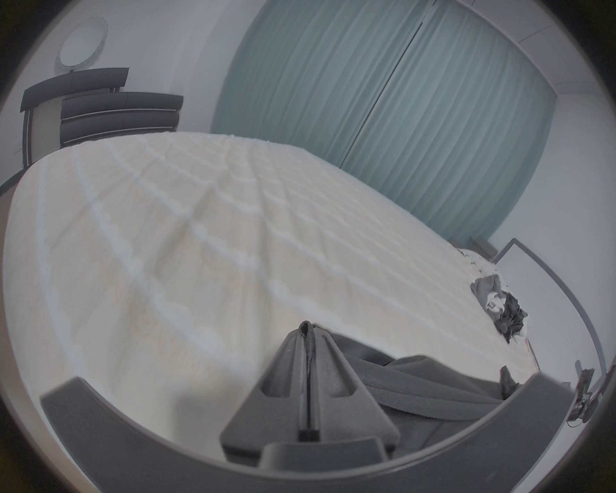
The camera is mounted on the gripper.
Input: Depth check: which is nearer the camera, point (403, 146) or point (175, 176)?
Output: Point (175, 176)
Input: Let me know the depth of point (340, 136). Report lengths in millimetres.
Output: 1274 mm
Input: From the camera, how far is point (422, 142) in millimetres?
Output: 1073 mm
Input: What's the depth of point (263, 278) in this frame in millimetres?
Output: 149 mm
